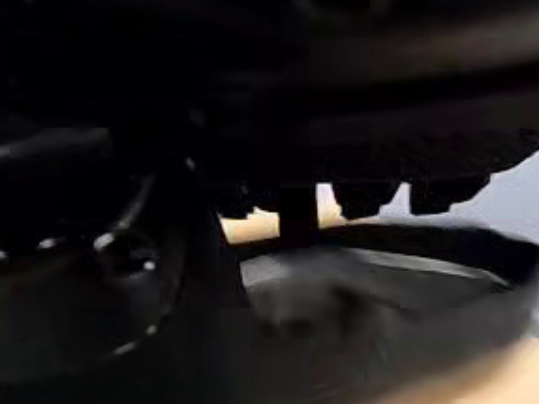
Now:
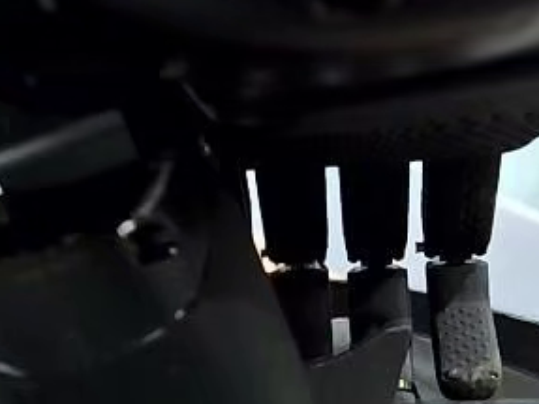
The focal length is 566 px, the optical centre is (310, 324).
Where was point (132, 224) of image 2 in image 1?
moved
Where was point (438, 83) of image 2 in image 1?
on the gripper
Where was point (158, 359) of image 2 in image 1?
on the gripper
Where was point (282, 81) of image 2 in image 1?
on the gripper
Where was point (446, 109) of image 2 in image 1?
on the gripper
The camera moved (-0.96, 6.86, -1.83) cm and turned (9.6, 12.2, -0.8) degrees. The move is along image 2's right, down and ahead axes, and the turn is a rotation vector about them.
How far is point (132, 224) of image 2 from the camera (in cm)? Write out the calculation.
Match in image 1: it moved, so can't triangulate
Depth by eye ≈ 5.7 cm
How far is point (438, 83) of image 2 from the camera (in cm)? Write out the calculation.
Match in image 1: it moves with the camera, so can't triangulate
Depth by eye ≈ 5.7 cm
